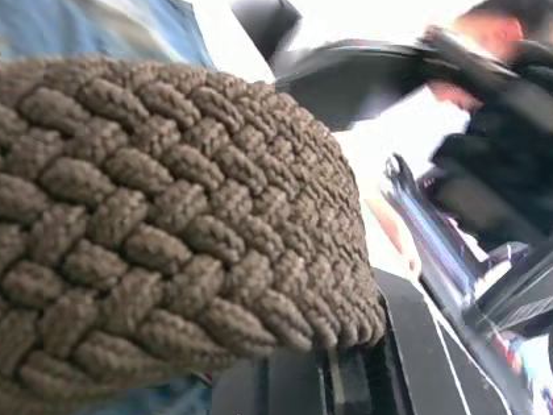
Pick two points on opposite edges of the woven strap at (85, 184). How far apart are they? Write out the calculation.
Physical span ~ 3.8 cm
Endpoints: (60, 59), (128, 388)
Span in pixels = sqrt((128 - 60)**2 + (388 - 59)**2) = 336 px
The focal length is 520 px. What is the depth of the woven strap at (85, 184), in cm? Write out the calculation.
Distance = focal length * physical span / span in pixels = 520 * 3.8 / 336 = 5.9 cm
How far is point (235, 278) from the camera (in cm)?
5.7
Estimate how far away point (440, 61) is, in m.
0.162
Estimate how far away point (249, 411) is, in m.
0.064
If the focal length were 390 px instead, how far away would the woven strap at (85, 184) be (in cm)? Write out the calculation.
Distance = focal length * physical span / span in pixels = 390 * 3.8 / 336 = 4.4 cm
